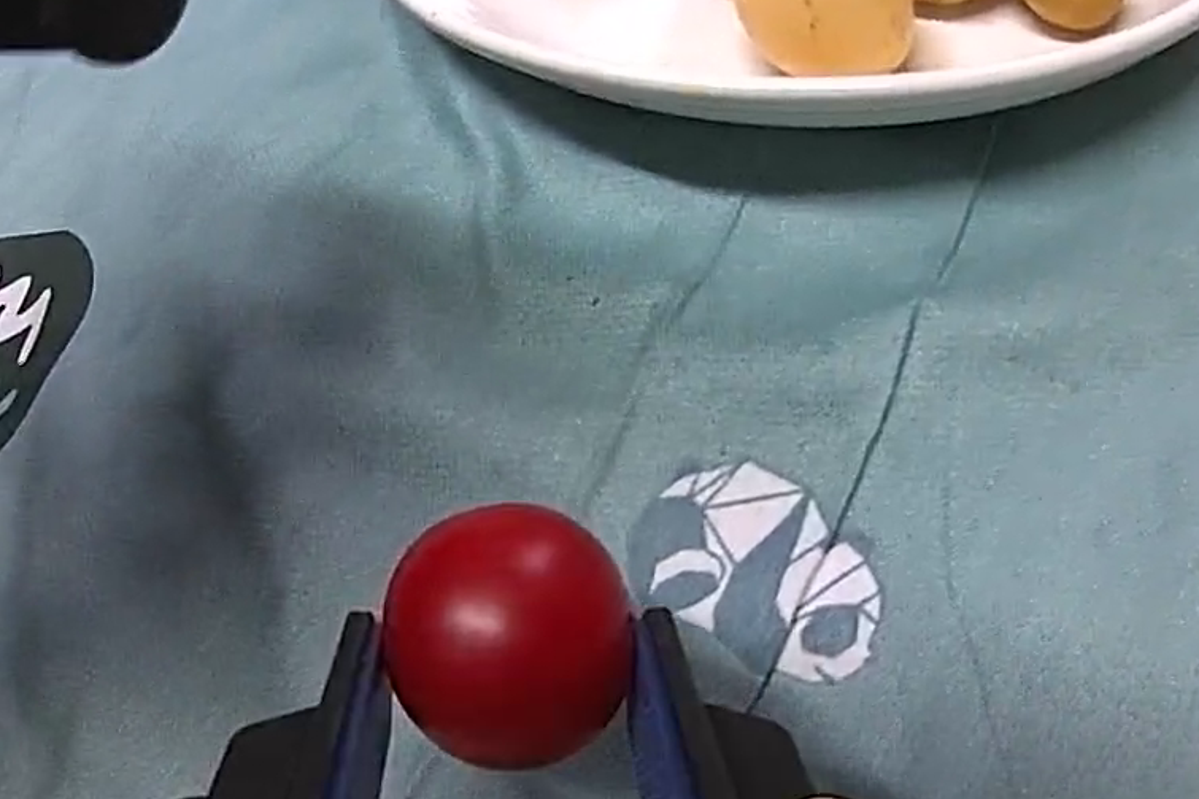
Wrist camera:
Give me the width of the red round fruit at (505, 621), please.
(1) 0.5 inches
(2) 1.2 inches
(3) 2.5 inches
(2) 1.2 inches
